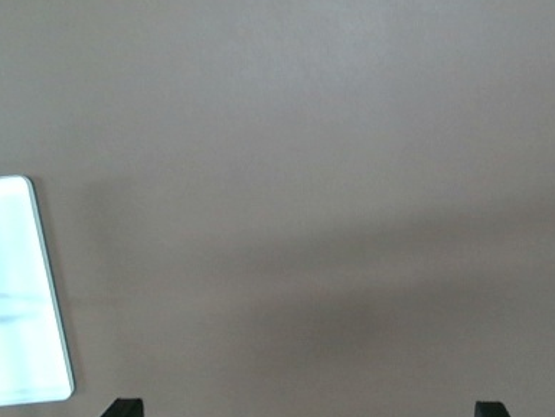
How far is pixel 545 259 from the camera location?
1.728 feet

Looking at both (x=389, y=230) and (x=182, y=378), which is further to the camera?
(x=182, y=378)

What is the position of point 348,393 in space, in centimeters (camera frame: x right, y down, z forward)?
(7.5, 19.3, 58.3)

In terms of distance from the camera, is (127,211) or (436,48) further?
(127,211)

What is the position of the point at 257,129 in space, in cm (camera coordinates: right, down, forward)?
(-1.8, -7.7, 54.9)

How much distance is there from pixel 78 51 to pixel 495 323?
1.613 feet

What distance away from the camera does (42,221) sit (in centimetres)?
60.0

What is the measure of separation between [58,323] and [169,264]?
0.447 ft

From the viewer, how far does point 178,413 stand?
616mm

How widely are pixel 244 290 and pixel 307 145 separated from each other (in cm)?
16.2

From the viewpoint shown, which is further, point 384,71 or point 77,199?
point 77,199

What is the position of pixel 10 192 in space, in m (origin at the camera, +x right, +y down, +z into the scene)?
(-0.265, -0.016, 0.595)

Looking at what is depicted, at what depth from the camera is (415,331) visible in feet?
1.837

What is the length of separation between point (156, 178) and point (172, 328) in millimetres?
157

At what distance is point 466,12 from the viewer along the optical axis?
0.499 metres

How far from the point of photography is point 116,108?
0.567 metres

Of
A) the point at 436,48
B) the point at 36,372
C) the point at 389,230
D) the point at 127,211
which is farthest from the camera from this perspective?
the point at 36,372

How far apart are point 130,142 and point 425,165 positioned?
0.291 metres

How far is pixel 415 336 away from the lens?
561 millimetres

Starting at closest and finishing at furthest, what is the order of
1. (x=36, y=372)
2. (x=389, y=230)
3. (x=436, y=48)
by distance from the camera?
1. (x=436, y=48)
2. (x=389, y=230)
3. (x=36, y=372)

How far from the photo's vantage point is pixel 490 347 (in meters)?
0.551

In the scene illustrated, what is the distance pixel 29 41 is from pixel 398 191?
1.266ft

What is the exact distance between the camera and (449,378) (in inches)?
22.18
